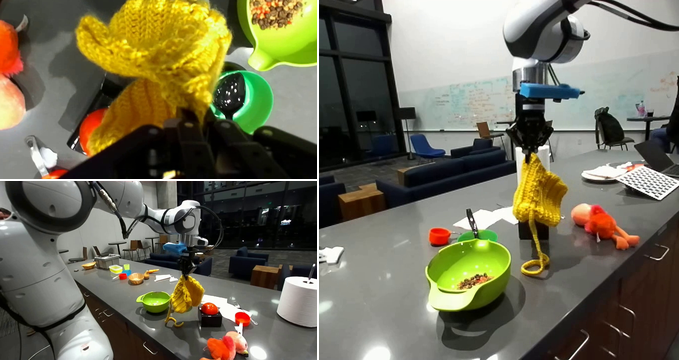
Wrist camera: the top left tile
<question>In this image, is the spot at 182,10 over 40 cm away from the camera? (Y/N)</question>
<answer>N.</answer>
<question>Range to the spot at 122,154, in centimetres? Answer in a sentence.</question>
<answer>The photo places the spot at 122,154 at a depth of 10.1 cm.</answer>
<question>For this image, determine the depth of the spot at 94,75. [centimetres] Answer in a sentence.</question>
<answer>In camera coordinates, the spot at 94,75 has a depth of 43.2 cm.</answer>
<question>Quick one: depth of the spot at 78,117, in centimetres? Answer in a sentence.</question>
<answer>The spot at 78,117 lies at roughly 45.3 cm from the camera.</answer>
<question>distance the spot at 43,44 and the spot at 78,117
[centimetres] Answer in a sentence.</question>
<answer>Going straight from the spot at 43,44 to the spot at 78,117 covers 13.9 cm.</answer>
<question>Is the spot at 43,44 farther from the camera than the spot at 62,157, or is it the other way around? Answer in a sentence.</question>
<answer>Depth comparison of the spot at 43,44 and the spot at 62,157: the farther is the spot at 62,157.</answer>
